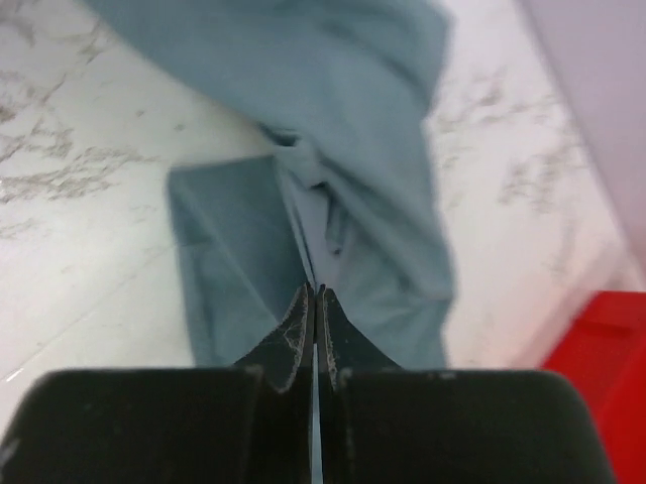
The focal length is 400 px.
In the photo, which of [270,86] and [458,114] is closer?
[270,86]

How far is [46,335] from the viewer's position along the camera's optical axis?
0.689 ft

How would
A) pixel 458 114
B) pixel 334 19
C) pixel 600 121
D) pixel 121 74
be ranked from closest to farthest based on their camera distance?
pixel 121 74 → pixel 334 19 → pixel 458 114 → pixel 600 121

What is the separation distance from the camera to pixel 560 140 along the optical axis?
397 millimetres

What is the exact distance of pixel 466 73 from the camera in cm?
34.2

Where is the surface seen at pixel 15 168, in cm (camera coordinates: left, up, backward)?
(16.0, 3.9, -20.4)

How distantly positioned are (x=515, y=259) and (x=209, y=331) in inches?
11.19

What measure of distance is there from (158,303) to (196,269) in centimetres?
2.9

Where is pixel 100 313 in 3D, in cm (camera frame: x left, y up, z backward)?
(12.5, -4.0, -22.1)

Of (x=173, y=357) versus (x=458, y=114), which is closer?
(x=173, y=357)

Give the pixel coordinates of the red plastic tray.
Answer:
[607, 343]

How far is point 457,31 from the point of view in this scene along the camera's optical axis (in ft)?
1.104

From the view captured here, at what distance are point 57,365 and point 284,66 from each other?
212 mm

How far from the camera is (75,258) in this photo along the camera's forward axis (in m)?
0.216

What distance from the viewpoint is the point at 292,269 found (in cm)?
25.3

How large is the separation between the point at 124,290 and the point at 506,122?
0.346 meters

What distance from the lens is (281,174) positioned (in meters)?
0.249

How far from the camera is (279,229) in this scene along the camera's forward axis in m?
0.253
